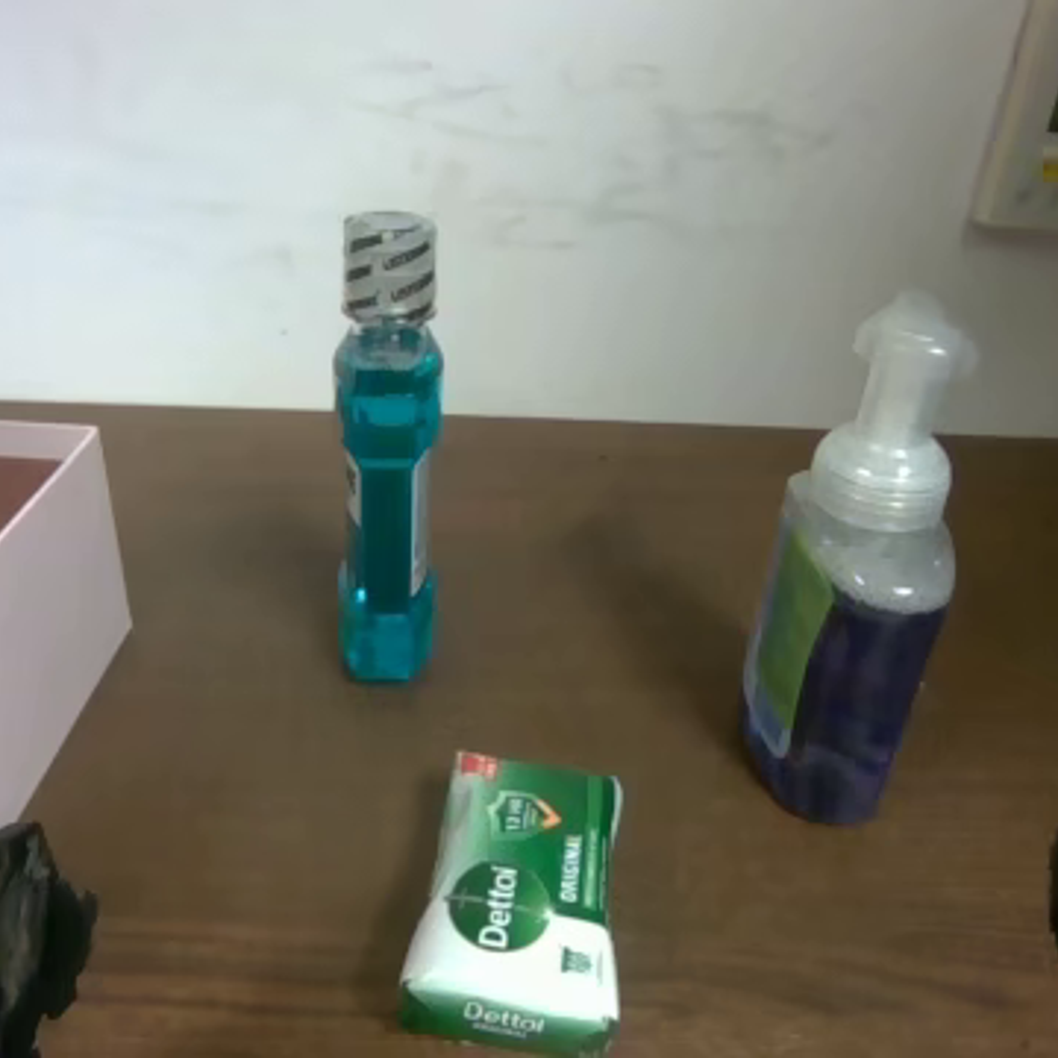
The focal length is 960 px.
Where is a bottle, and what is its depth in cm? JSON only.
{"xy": [862, 577], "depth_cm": 29.4}
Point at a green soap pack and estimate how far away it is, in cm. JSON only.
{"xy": [509, 971], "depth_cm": 24.3}
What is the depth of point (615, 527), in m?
0.514
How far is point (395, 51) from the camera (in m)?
0.520
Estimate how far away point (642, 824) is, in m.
0.330
